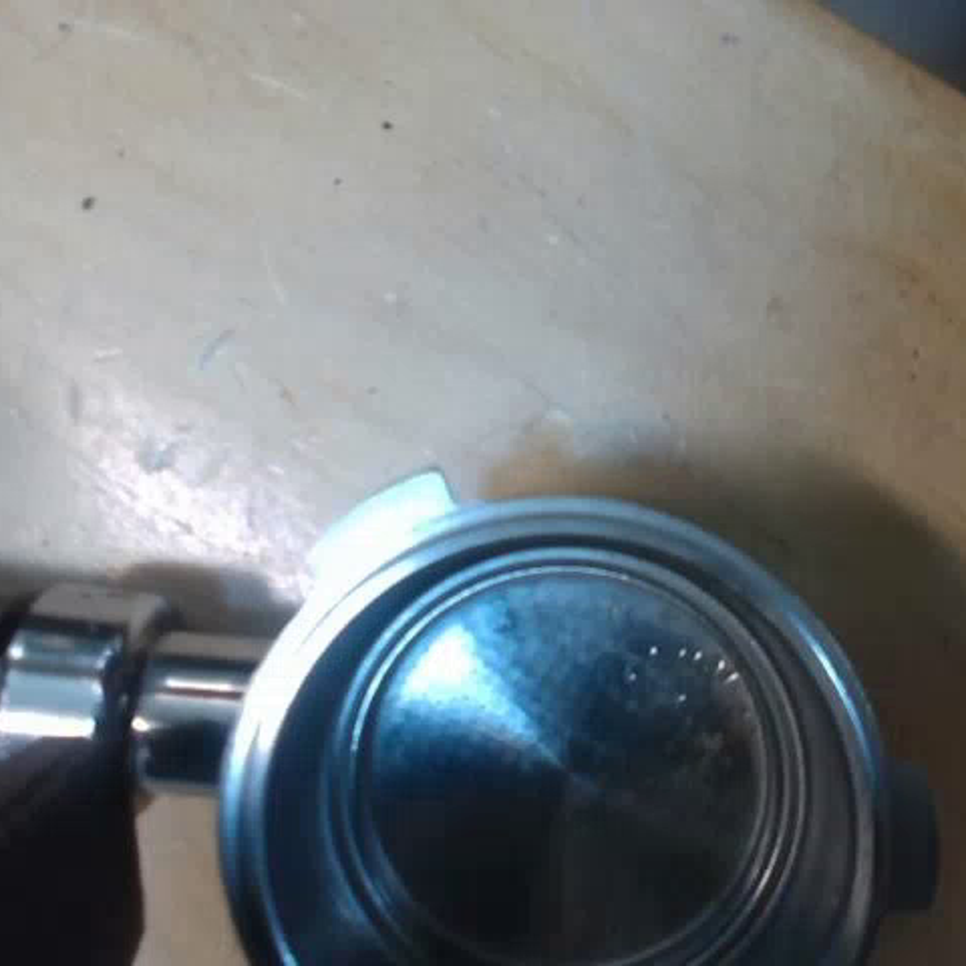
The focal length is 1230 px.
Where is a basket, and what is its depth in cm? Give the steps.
Location: (554, 745)
Edge pixels: (234, 720), (872, 720)
Apparent size = 872 - 234 = 638 px
Real size ≈ 5.2 cm
Distance = focal length * real size / apparent size = 1230 * 5.2 / 638 = 10.0 cm
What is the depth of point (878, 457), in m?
0.138
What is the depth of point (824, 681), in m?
0.104
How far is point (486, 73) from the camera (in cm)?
13.9
